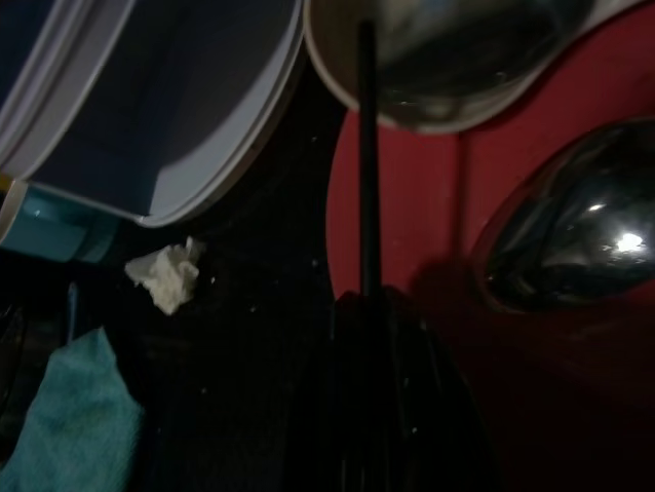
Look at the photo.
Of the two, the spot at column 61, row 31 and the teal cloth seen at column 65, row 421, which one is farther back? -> The teal cloth seen at column 65, row 421 lies farther out.
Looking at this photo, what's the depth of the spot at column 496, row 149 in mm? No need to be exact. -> Looks like 149 millimetres.
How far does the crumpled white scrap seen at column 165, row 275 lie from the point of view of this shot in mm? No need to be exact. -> I'd estimate 269 millimetres.
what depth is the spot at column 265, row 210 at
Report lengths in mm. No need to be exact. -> I'd say 236 millimetres.
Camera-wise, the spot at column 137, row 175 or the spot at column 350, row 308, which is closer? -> Going with the spot at column 350, row 308.
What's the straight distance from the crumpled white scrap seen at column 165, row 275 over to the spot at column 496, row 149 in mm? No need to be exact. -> About 210 millimetres.
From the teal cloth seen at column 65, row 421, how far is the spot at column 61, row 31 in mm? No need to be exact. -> I'd say 261 millimetres.
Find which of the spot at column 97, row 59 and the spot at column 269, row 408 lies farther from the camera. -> The spot at column 269, row 408 is more distant.
